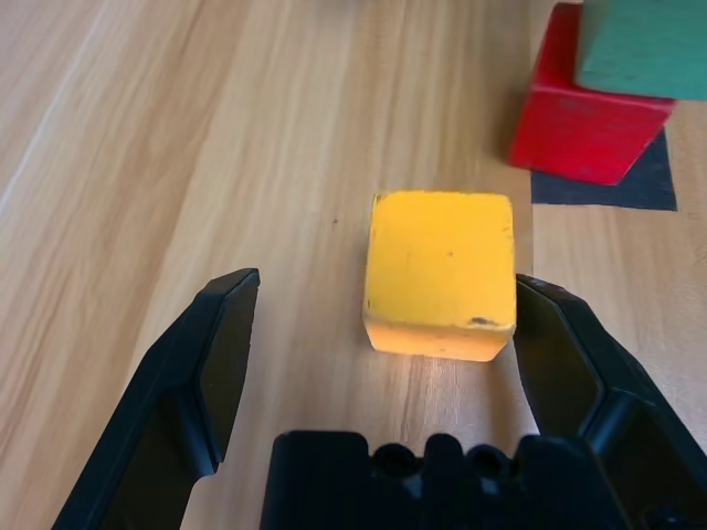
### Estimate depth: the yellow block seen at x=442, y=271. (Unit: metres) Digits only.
0.116

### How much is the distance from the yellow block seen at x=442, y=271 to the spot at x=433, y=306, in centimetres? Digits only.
1.0

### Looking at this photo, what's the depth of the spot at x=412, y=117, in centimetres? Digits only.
19.0

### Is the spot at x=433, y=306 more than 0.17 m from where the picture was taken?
No.

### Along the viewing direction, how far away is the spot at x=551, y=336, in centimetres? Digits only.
10.0

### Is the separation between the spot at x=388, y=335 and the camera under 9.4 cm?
No.

